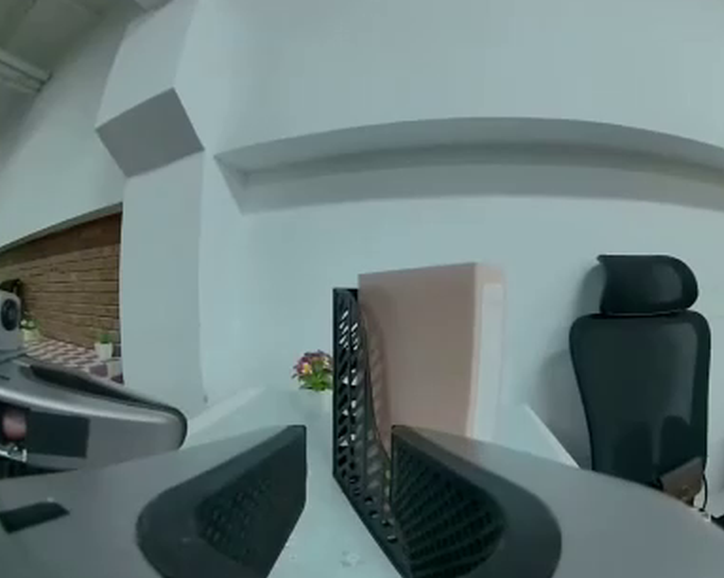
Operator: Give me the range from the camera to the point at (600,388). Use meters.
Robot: Seen from the camera, the point at (600,388) lies at a depth of 0.563 meters.
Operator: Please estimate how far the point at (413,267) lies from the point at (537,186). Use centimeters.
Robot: The estimated distance from the point at (537,186) to the point at (413,267) is 43.7 centimeters.
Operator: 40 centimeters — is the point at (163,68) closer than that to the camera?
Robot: No.
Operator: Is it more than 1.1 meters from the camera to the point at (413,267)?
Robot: No.
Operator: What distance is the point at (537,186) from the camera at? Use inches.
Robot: Measured from the camera, the point at (537,186) is 28.5 inches away.
